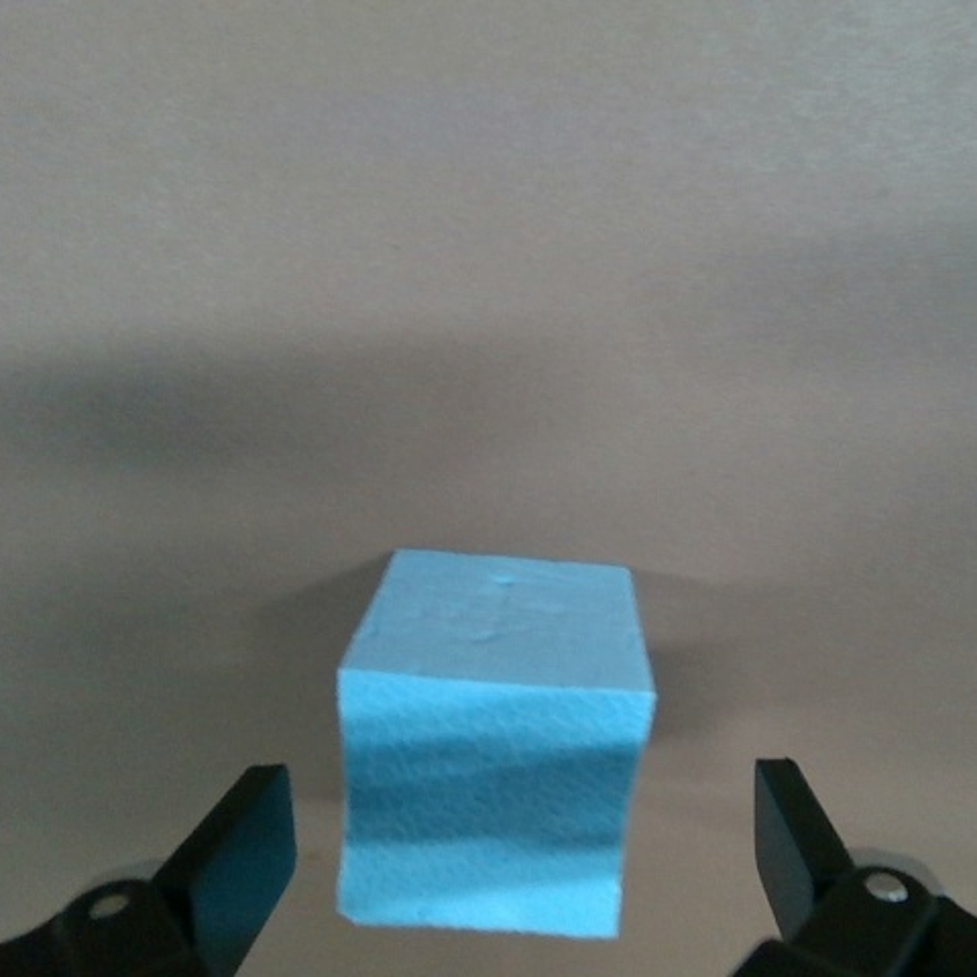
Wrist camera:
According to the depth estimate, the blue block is 5 in from the camera.
